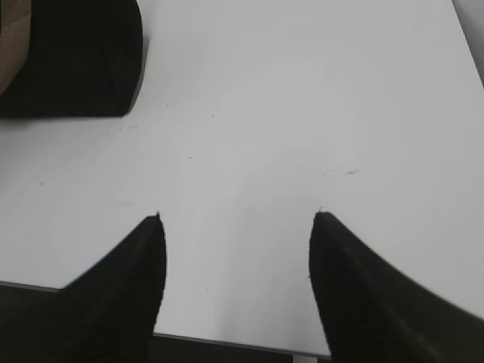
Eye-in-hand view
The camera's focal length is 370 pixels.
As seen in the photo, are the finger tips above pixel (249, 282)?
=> Yes.
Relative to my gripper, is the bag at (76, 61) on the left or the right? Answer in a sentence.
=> The bag at (76, 61) lies to the gripper's left.
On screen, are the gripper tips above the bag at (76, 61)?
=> No.
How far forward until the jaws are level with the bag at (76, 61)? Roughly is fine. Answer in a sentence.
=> Along the gripper's pointing direction, the bag at (76, 61) lies ahead of the fingertips by 11 in.
